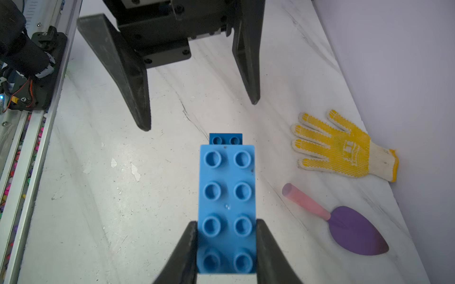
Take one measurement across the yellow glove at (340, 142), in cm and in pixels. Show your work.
Actual size ≈ 22.5 cm
Edge pixels: (296, 135), (394, 152)
Size in pixels = √((394 - 296)² + (152 - 135)²) = 99 px
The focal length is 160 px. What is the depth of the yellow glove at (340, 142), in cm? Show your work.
Depth = focal length · actual size / size in pixels = 160 · 22.5 / 99 = 36.4 cm
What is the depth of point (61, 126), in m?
0.33
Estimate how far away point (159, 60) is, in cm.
16.9
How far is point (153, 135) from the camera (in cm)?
34.2
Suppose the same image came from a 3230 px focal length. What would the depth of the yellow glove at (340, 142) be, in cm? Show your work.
Depth = focal length · actual size / size in pixels = 3230 · 22.5 / 99 = 734.1 cm
